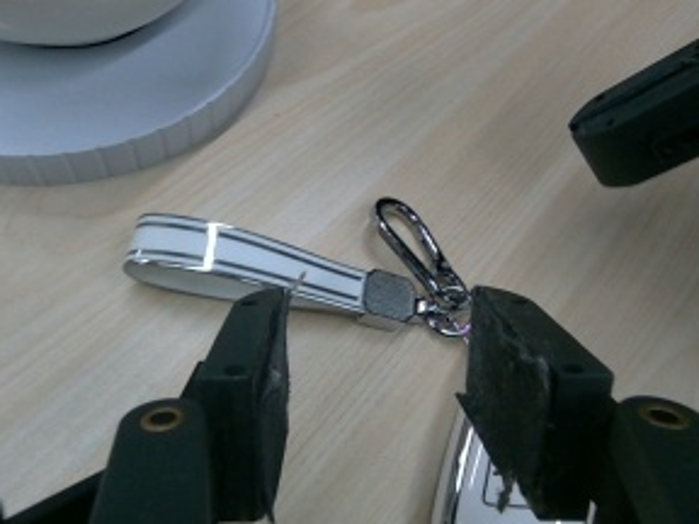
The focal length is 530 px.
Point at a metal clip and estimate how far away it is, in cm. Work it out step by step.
Pixel: (445, 304)
Edges: (392, 199), (461, 335)
Size in the image = sqrt((461 - 392)^2 + (335 - 199)^2) = 153 px
Actual size: about 5.4 cm
Depth = focal length * actual size / size in the image = 530 * 5.4 / 153 = 18.7 cm
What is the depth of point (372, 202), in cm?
19.2
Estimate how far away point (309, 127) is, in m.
0.201
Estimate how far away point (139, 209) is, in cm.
17.5
